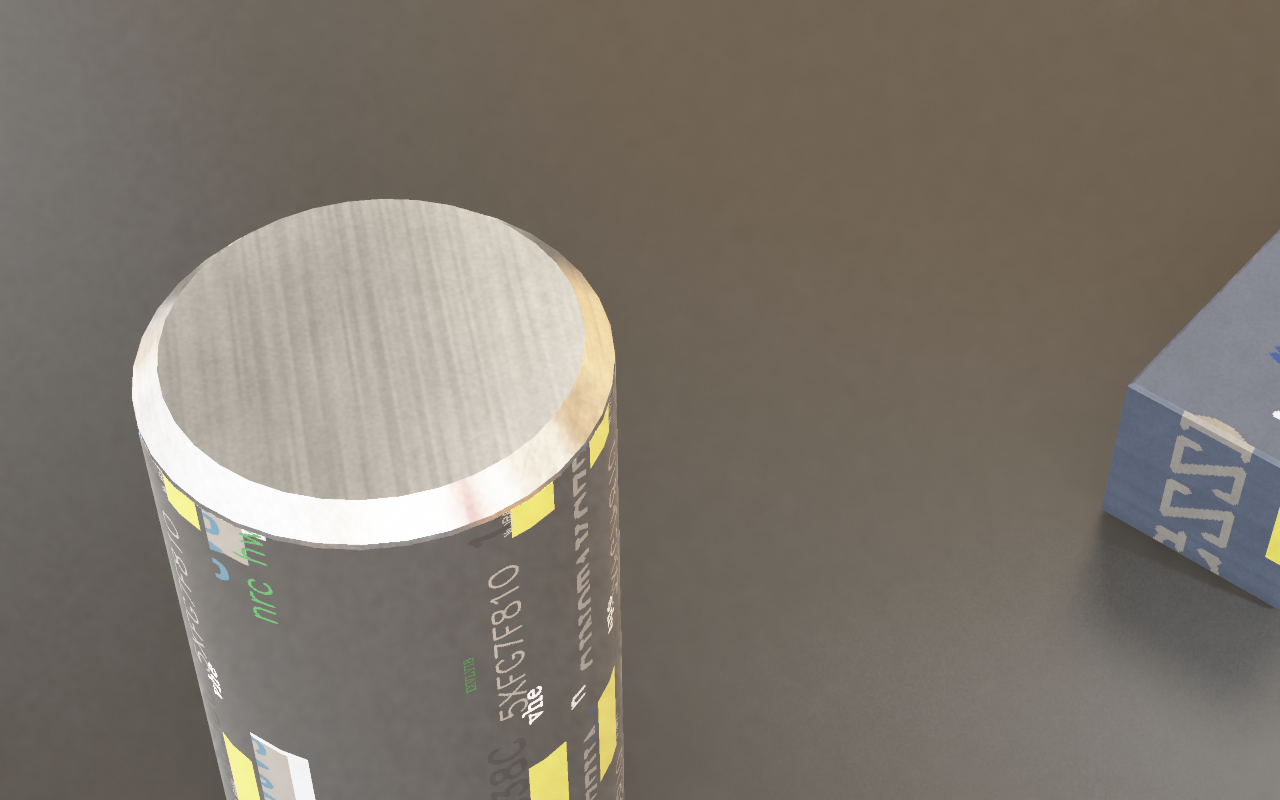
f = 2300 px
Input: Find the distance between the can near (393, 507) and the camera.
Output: I'd estimate 0.294 m.
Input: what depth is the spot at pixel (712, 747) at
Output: Approximately 0.414 m.
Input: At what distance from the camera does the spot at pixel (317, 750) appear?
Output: I'd say 0.328 m.
